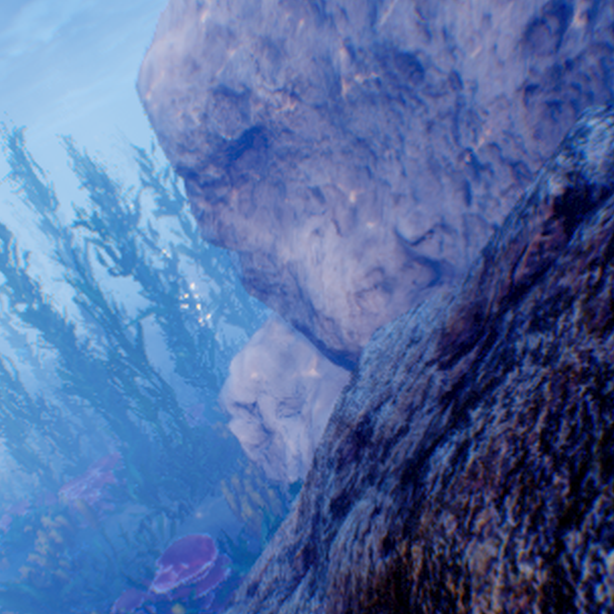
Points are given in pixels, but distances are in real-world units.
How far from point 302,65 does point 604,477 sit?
7.41 metres

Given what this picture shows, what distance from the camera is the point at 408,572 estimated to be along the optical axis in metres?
1.89

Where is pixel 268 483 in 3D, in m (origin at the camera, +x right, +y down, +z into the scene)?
(-0.60, 2.74, 9.67)

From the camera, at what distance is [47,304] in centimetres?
1262

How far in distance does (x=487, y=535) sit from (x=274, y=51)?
7.52m

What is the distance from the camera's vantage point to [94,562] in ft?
36.3

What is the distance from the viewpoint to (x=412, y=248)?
25.3 feet

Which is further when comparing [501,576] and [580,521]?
[501,576]

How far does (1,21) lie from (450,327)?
25953mm

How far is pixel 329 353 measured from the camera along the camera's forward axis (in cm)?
855

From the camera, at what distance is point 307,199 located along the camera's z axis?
8659 millimetres

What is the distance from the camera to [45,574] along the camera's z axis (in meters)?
10.6

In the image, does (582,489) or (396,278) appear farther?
(396,278)

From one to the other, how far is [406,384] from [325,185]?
5.50m

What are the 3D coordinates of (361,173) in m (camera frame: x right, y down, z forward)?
(0.64, -1.55, 8.17)

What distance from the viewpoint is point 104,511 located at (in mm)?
12098

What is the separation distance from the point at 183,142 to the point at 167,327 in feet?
17.3

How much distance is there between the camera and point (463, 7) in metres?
6.50

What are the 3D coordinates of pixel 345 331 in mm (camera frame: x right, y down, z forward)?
(461, 347, 8099)

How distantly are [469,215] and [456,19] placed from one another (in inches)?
71.1

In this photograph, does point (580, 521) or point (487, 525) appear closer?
point (580, 521)

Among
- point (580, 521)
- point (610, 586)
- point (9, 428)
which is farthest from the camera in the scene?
point (9, 428)

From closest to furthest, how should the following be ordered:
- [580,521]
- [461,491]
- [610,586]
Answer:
[610,586], [580,521], [461,491]
